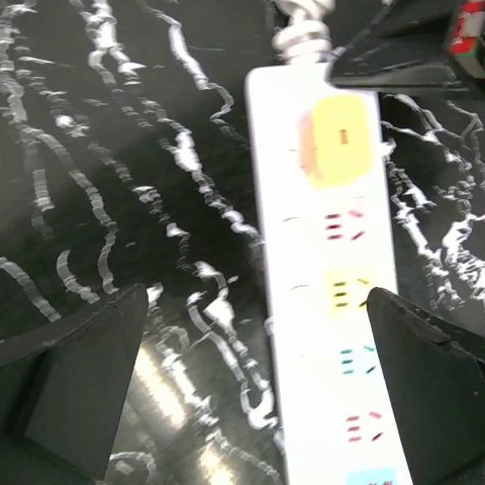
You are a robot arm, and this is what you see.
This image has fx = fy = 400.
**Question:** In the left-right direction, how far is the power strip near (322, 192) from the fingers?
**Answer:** right by 1.5 inches

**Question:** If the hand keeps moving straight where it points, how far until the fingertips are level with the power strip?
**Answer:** roughly 3.9 inches

